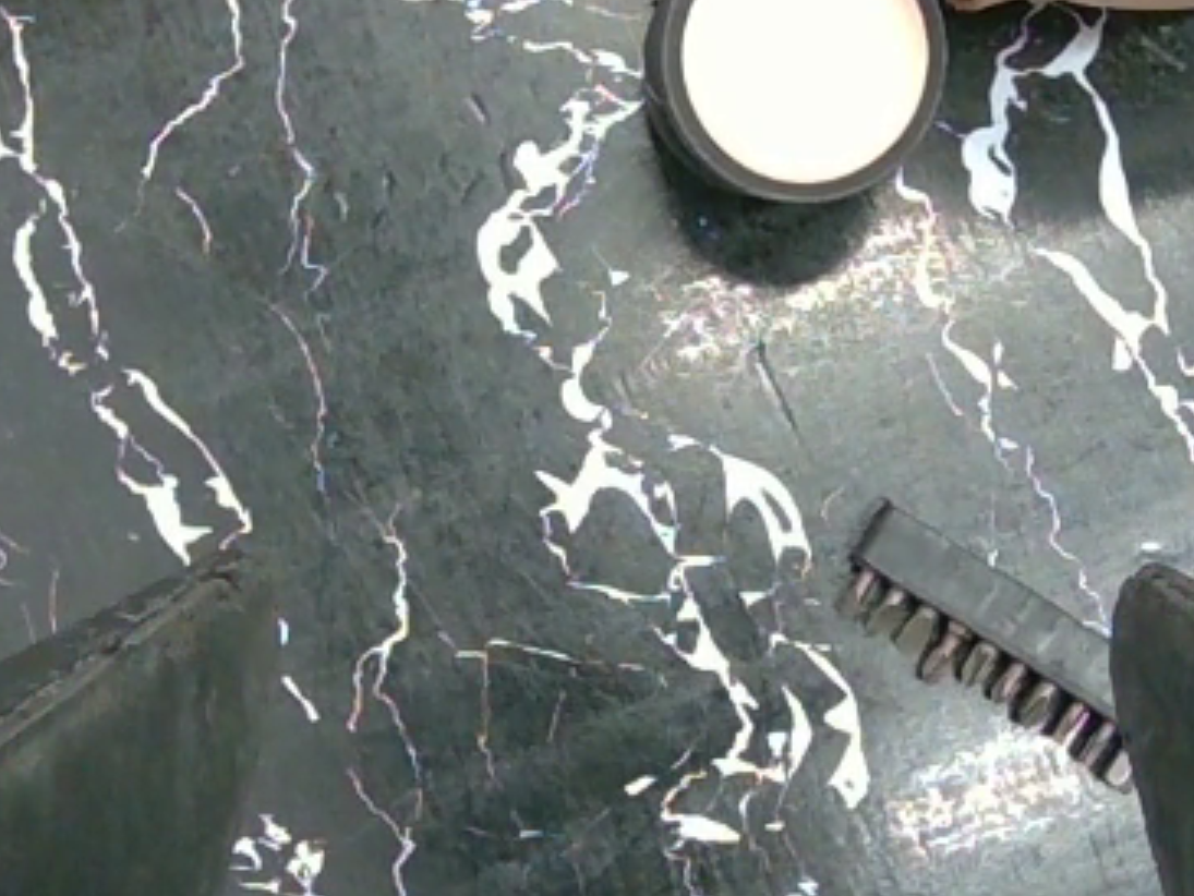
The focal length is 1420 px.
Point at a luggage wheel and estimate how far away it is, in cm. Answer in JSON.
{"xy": [799, 50], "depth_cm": 26.2}
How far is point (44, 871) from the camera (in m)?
0.10
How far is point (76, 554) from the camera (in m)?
0.30
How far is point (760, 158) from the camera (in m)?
0.26
